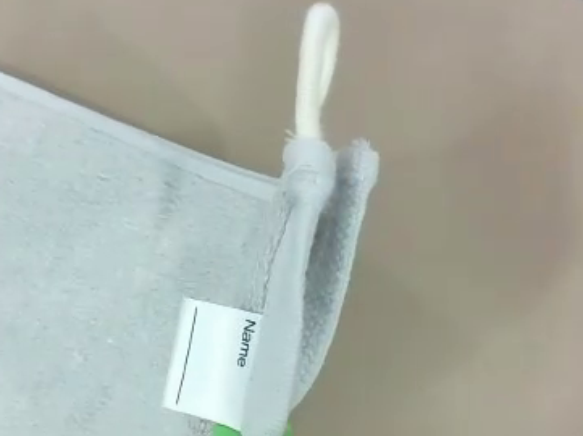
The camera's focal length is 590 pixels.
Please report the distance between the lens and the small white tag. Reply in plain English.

From where the picture was taken, the small white tag is about 14 cm away.

